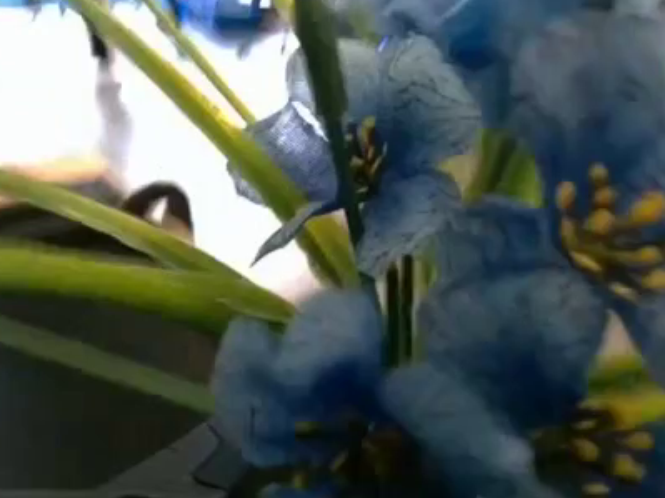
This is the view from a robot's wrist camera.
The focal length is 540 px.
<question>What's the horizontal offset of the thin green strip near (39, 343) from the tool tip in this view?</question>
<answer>left by 24.8 centimeters</answer>
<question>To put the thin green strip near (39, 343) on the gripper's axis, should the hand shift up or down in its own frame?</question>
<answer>down</answer>
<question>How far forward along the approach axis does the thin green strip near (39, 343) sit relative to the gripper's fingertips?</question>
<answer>24.9 centimeters</answer>
